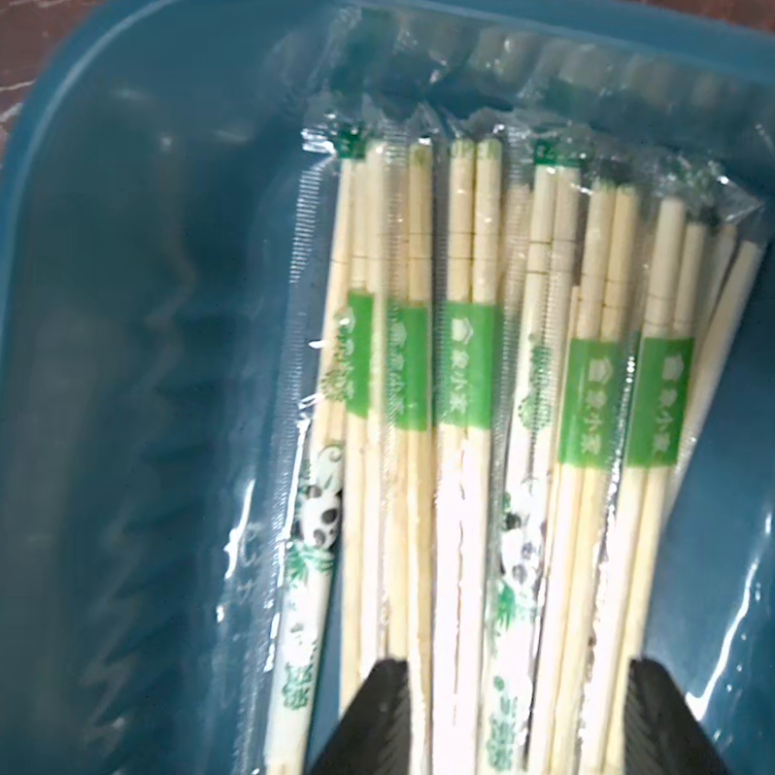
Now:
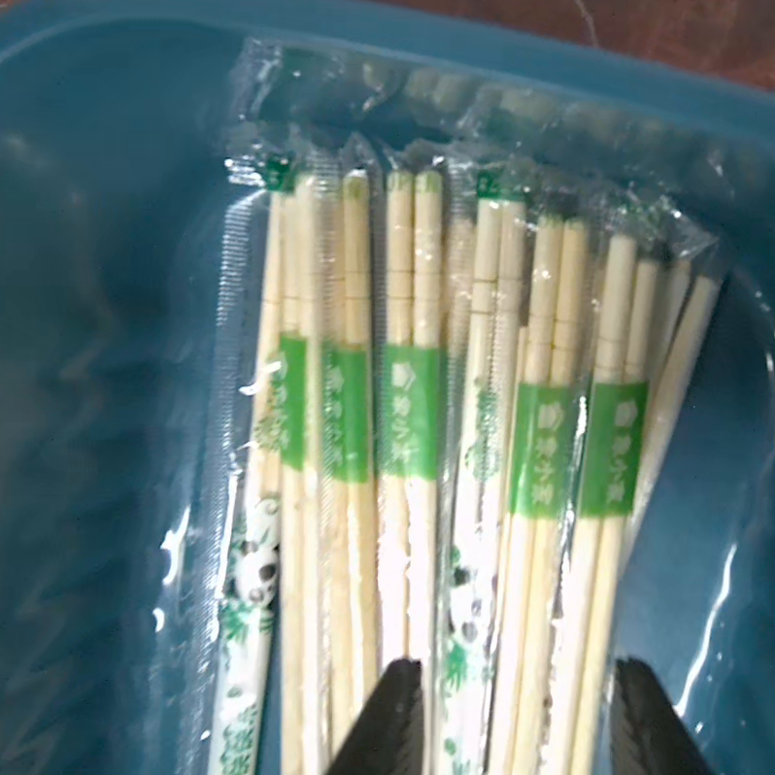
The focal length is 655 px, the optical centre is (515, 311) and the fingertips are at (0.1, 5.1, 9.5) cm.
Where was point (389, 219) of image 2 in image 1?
[452, 184]
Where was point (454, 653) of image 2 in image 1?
[504, 594]
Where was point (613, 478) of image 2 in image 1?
[659, 429]
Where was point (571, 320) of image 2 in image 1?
[621, 280]
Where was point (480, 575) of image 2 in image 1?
[530, 520]
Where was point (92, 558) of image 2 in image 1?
[169, 498]
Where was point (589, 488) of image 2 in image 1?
[637, 438]
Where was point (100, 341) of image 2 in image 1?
[182, 293]
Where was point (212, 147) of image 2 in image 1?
[289, 116]
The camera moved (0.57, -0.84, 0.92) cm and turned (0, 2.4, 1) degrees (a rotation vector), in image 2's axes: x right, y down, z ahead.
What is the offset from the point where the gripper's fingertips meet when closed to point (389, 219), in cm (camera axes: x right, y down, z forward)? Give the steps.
Same point in image 1: (452, 184)
Lens distortion: small
With the camera's turn undone = (452, 184) rotated by (0, -2.4, -1) degrees = (422, 185)
Parallax in y = 185 - 219 = -34 px
Pixels from centre = 185 - 311 = -126 px
Depth = (focal length · move down - pixels from centre · move ahead) / parallax = (655 · (-0.84) - (-126) · 0.92) / (-34) = (-550.2 - (-115.92)) / (-34) = -434.28 / (-34) = 12.8 cm
Right of the camera = (x - centre x) · depth / focal length = (389 - 515) · 12.8 / 655 = -2.5 cm
Down from the camera = (y - centre y) · depth / focal length = (219 - 311) · 12.8 / 655 = -1.8 cm
From the fingertips = (right, down, depth) - fingertips = (-2.5, -1.8, 12.8) - (0.1, 5.1, 9.5) = (-2.6, -6.9, 3.3) cm
Is that point where the fingertips would close? no
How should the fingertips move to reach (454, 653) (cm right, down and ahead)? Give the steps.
Same point in image 1: (504, 594)
Lens distortion: small
With the camera's turn undone = (504, 594) rotated by (0, -2.4, -1) degrees = (481, 595)
Parallax in y = 595 - 653 = -58 px
Pixels from centre = 595 - 311 = 284 px
Depth = (focal length · move down - pixels from centre · move ahead) / parallax = (655 · (-0.84) - 284 · 0.92) / (-58) = (-550.2 - 261.28) / (-58) = -811.48 / (-58) = 14.0 cm
Right of the camera ≈ -1.3 cm
Down from the camera ≈ 6.8 cm
From the fingertips = (right, down, depth) - fingertips = (-1.3, 6.8, 14.0) - (0.1, 5.1, 9.5) = (-1.4, 1.7, 4.5) cm
Is that point where the fingertips would close? no
